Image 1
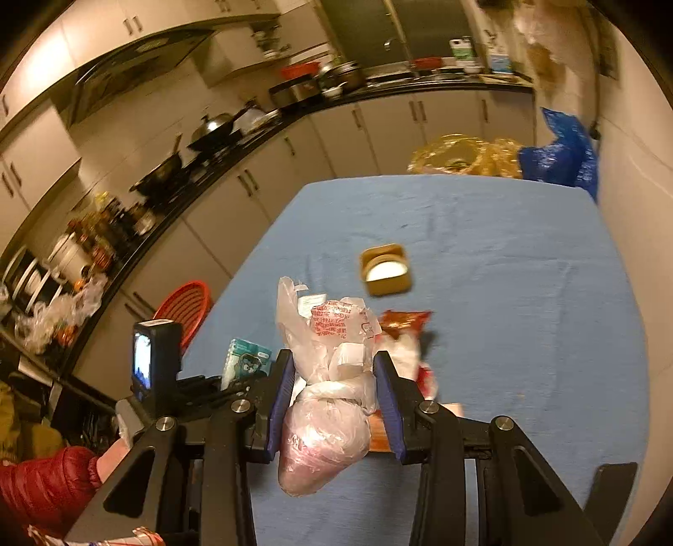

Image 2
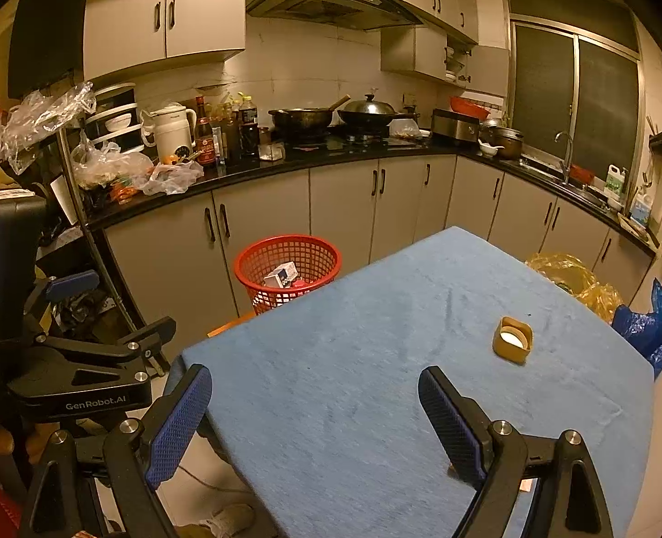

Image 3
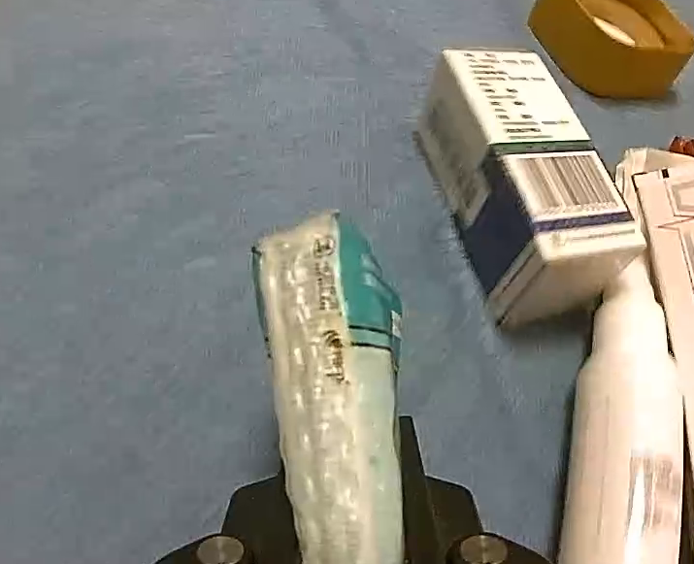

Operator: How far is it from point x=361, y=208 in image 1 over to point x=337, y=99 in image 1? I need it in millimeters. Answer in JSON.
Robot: {"answer_mm": 1364}
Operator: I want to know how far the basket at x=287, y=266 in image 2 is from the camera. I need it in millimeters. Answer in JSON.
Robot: {"answer_mm": 605}
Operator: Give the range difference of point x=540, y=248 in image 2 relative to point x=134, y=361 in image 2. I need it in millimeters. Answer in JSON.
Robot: {"answer_mm": 1219}
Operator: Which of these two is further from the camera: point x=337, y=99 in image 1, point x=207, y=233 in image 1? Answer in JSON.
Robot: {"answer": "point x=337, y=99 in image 1"}
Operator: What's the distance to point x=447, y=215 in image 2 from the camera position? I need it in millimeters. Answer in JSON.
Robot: {"answer_mm": 1872}
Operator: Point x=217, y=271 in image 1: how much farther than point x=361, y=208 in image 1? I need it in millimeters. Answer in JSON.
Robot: {"answer_mm": 620}
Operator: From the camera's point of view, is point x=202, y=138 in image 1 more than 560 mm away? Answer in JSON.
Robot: {"answer": true}
